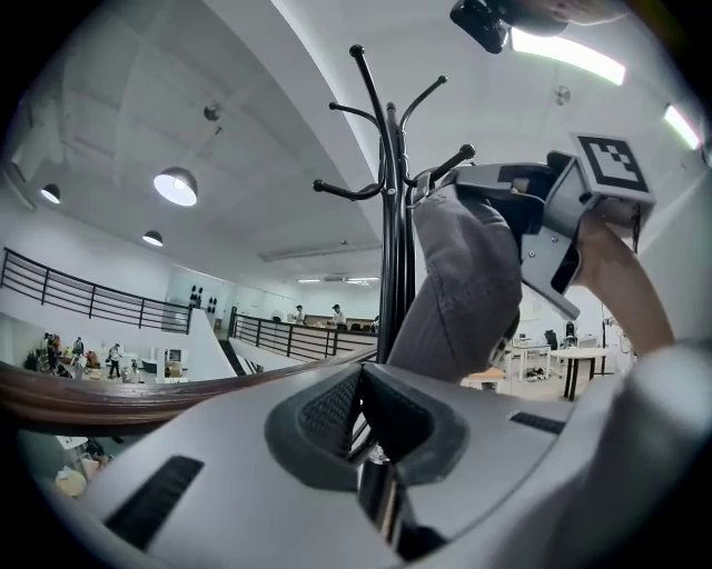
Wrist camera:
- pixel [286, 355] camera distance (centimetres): 405
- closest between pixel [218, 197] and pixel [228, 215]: pixel [218, 197]
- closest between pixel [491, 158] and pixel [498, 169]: pixel [498, 169]
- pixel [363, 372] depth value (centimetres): 10
